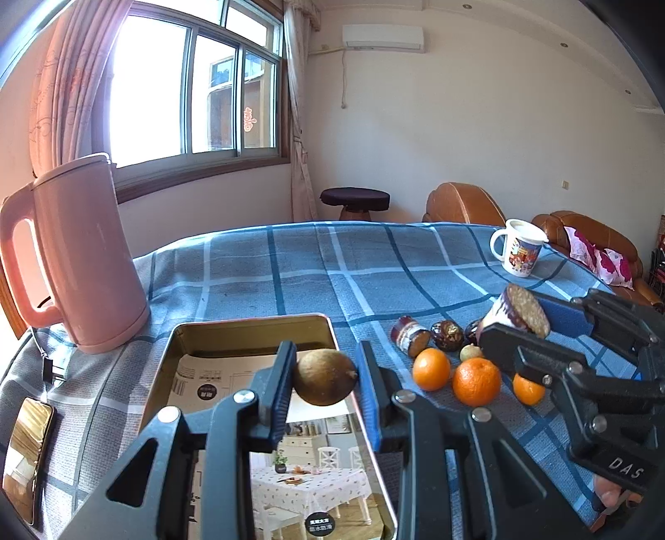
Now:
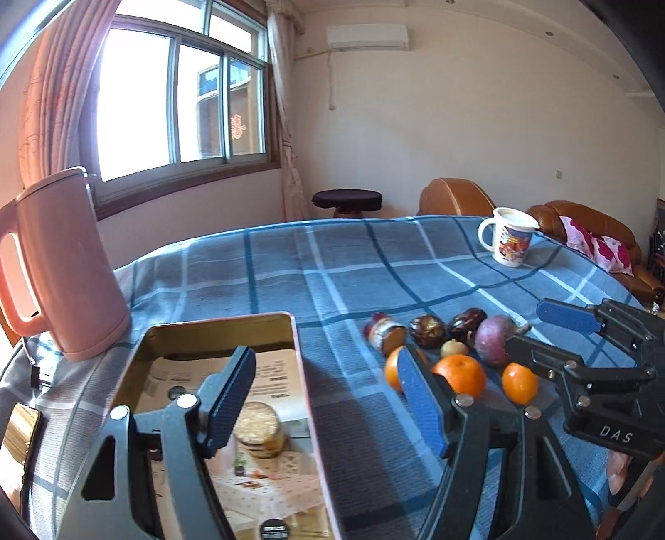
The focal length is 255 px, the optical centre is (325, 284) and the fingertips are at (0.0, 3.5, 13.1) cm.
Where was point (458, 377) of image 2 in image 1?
[479, 378]
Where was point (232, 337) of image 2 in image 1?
[264, 336]
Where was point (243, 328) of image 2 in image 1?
[277, 328]
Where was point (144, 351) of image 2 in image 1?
[173, 348]
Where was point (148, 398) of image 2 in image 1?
[177, 397]
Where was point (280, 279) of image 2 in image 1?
[304, 279]
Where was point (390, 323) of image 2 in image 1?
[417, 327]
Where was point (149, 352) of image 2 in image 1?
[177, 349]
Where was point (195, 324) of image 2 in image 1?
[229, 322]
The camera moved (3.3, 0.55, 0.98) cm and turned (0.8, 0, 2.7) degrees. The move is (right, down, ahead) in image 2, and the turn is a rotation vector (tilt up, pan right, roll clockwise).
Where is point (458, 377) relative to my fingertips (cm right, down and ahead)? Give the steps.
In image 1: (479, 378)
Lens distortion: too large to triangulate
Depth by eye ≈ 16.3 cm
Right of the camera ≈ 10.0 cm
Down from the camera ≈ 7.0 cm
Offset = (right, down, depth) − fingertips = (10.0, 7.0, 16.3) − (0.0, 3.5, 13.1) = (10.0, 3.5, 3.2) cm
Between the fingers? no
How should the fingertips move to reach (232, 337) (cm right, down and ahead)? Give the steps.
In image 1: (264, 336)
Lens distortion: too large to triangulate
Depth by eye ≈ 22.6 cm
Right of the camera ≈ -8.7 cm
Down from the camera ≈ 5.0 cm
Offset = (right, down, depth) − fingertips = (-8.7, 5.0, 22.6) − (0.0, 3.5, 13.1) = (-8.7, 1.5, 9.5) cm
Between the fingers? no
